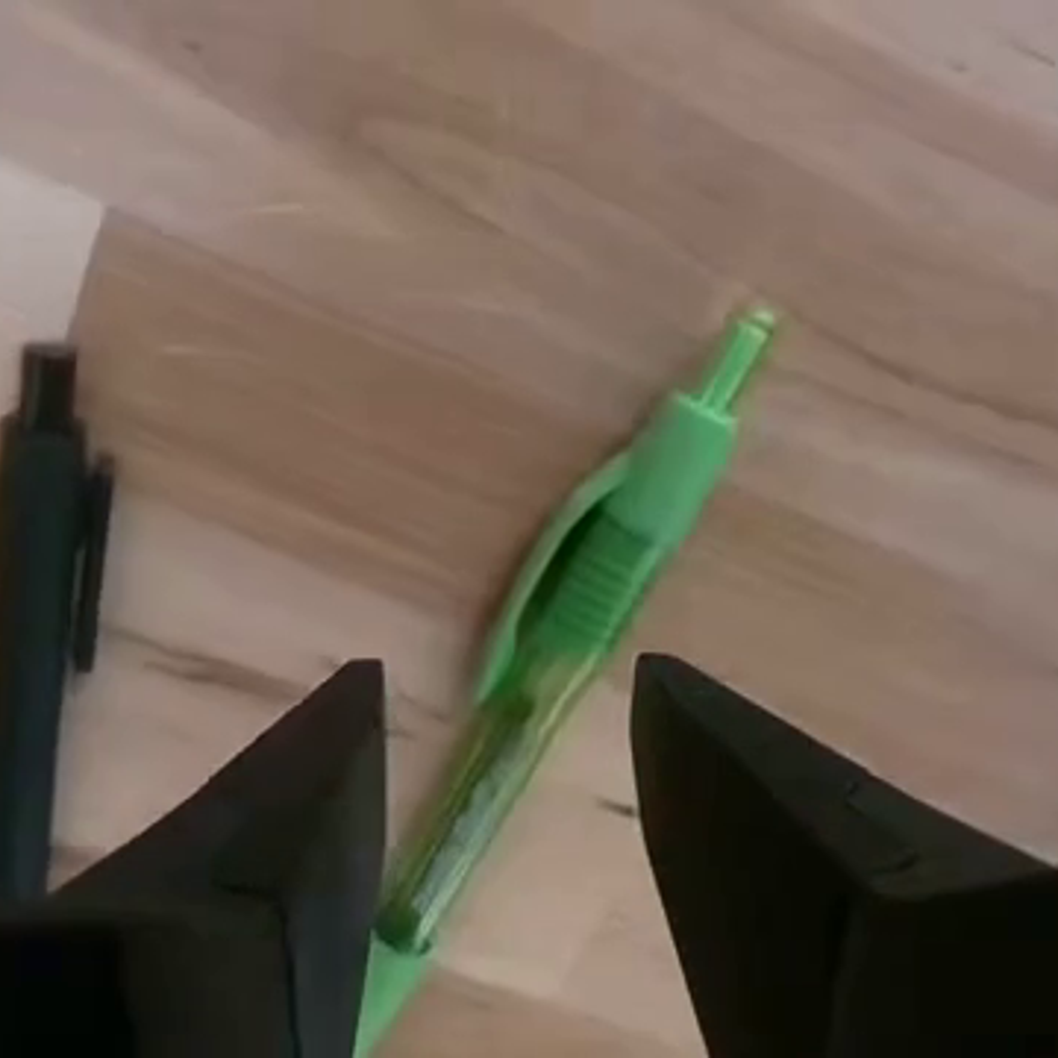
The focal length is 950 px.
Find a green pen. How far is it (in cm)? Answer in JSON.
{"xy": [609, 542], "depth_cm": 12.0}
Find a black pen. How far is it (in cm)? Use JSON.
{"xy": [54, 495], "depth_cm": 11.5}
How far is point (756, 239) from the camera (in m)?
0.112
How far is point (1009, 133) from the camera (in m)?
0.108
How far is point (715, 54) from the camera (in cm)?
10.5
